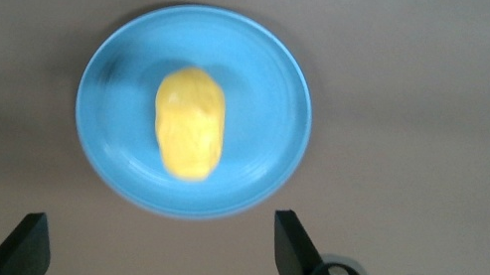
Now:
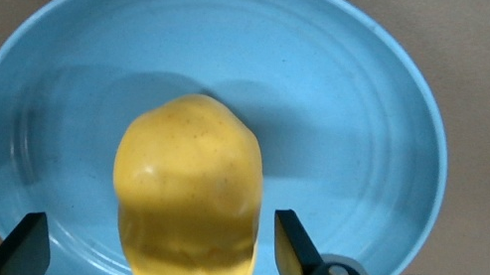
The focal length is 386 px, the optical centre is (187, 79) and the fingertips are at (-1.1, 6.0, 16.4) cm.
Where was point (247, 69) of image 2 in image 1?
[219, 58]
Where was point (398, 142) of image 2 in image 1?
[291, 97]
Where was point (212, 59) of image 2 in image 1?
[202, 52]
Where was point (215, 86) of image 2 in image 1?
[203, 66]
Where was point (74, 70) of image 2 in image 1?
[133, 56]
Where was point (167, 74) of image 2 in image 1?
[180, 60]
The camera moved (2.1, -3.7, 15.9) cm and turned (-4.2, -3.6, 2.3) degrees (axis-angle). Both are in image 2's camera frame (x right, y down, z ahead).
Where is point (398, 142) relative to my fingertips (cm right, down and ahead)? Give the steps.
In image 1: (291, 97)
Lens distortion: small
Corrected for the turn = (291, 97) rotated by (4.2, 3.6, -2.3) degrees = (318, 64)
Disparity in x = 318 − 398 = -80 px
Pixels from centre = 318 − 187 = 131 px
Depth = (focal length × move right − pixels from centre × move ahead) / disparity = (386 × 2.1 − 131 × 15.9) / (-80) = (810.6 − 2082.9) / (-80) = -1272.3 / (-80) = 15.9 cm
Right of the camera = (x − centre x) × depth / focal length = (398 − 187) × 15.9 / 386 = 8.7 cm
Down from the camera = (y − centre y) × depth / focal length = (142 − 79) × 15.9 / 386 = 2.6 cm
Offset = (right, down, depth) − fingertips = (8.7, 2.6, 15.9) − (-1.1, 6.0, 16.4) = (9.8, -3.4, -0.5) cm
Between the fingers? no
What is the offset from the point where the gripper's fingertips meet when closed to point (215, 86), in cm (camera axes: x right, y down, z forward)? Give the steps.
In image 1: (203, 66)
Lens distortion: small
Corrected for the turn = (203, 66) rotated by (4.2, 3.6, -2.3) degrees = (226, 36)
Disparity in y = 36 − 86 = -50 px
Pixels from centre = 36 − 79 = -43 px
Depth = (focal length × move down − pixels from centre × move ahead) / disparity = (386 × (-3.7) − (-43) × 15.9) / (-50) = (-1428.2 − (-683.7)) / (-50) = -744.5 / (-50) = 14.9 cm
Right of the camera = (x − centre x) × depth / focal length = (215 − 187) × 14.9 / 386 = 1.1 cm
Down from the camera = (y − centre y) × depth / focal length = (86 − 79) × 14.9 / 386 = 0.3 cm
Offset = (right, down, depth) − fingertips = (1.1, 0.3, 14.9) − (-1.1, 6.0, 16.4) = (2.2, -5.7, -1.5) cm
Between the fingers? no
